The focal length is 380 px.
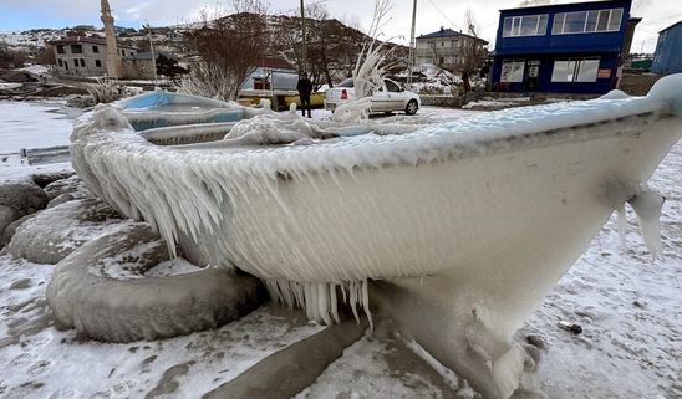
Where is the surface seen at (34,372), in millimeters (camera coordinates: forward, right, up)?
(1487, -1174, -665)

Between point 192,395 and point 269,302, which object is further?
point 269,302

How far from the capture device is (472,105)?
17874mm

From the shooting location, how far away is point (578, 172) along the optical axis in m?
1.00

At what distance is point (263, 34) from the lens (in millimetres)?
14788

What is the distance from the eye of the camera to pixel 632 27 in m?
24.4

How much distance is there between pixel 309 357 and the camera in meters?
1.47

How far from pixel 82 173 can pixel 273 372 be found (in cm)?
214

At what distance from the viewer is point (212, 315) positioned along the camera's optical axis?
5.50 ft

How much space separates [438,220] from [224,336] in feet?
3.60

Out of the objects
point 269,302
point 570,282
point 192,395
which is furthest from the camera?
point 570,282

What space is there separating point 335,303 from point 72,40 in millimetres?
60076

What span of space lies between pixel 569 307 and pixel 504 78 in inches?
888

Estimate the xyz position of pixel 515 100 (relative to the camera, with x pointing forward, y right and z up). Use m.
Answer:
(18.96, 8.82, 5.00)

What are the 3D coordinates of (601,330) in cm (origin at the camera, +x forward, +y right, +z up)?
(180, 128, -64)

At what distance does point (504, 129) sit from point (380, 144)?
12.7 inches

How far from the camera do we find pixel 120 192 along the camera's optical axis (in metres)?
2.18

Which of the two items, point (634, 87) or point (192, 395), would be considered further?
point (634, 87)

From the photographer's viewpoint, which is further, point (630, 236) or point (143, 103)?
point (143, 103)

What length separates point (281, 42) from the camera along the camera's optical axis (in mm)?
23203

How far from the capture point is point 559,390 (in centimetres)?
138

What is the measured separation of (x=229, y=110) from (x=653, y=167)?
4.30 metres

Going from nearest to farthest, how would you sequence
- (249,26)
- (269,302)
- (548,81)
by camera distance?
1. (269,302)
2. (249,26)
3. (548,81)
